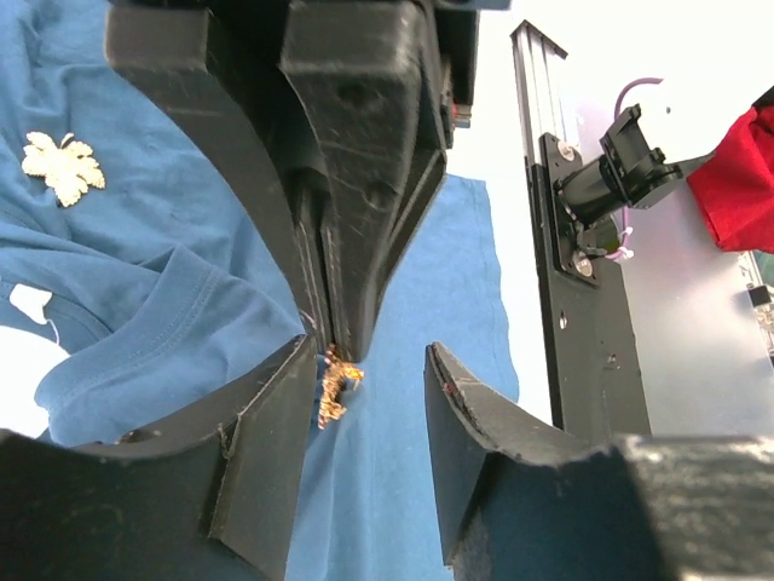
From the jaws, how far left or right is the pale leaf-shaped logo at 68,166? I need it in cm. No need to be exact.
Left: 17 cm

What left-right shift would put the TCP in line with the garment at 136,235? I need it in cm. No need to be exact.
Left: 14 cm

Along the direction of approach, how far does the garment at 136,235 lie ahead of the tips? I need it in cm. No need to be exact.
About 11 cm

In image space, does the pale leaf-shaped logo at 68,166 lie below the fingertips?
No

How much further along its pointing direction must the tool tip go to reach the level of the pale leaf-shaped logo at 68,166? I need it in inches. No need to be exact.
About 6 in

